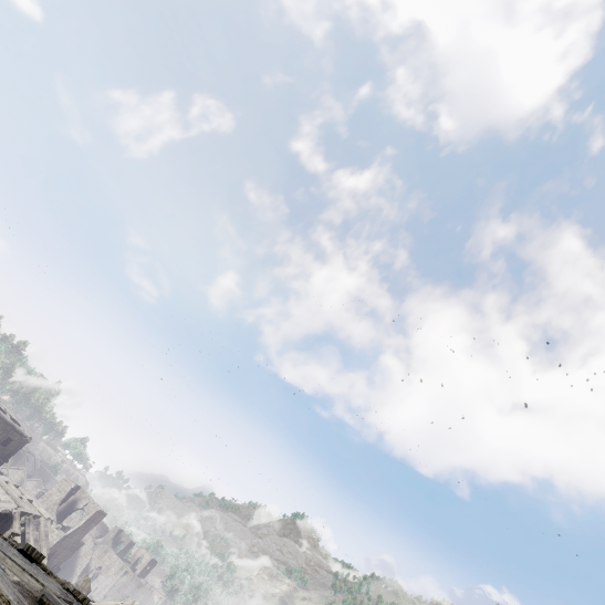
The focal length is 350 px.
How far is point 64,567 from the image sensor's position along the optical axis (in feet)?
211

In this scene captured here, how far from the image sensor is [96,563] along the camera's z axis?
7271 centimetres

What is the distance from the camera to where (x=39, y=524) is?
108 ft

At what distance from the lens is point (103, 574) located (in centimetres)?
7176

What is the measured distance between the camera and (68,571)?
211ft

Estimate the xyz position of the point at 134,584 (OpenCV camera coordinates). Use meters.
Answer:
(-33.78, 57.93, 71.56)

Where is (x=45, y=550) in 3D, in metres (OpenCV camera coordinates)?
(-22.79, 22.44, 32.17)

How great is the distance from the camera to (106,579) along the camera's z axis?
71.5m

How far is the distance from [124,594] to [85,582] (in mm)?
84186

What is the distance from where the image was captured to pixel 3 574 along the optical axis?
5.82 metres

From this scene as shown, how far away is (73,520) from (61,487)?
100ft

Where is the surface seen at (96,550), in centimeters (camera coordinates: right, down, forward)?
(-4235, 5211, 7404)

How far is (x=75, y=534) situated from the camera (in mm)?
46526

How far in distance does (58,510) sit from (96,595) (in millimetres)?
35417

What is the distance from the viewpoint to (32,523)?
31.5 m
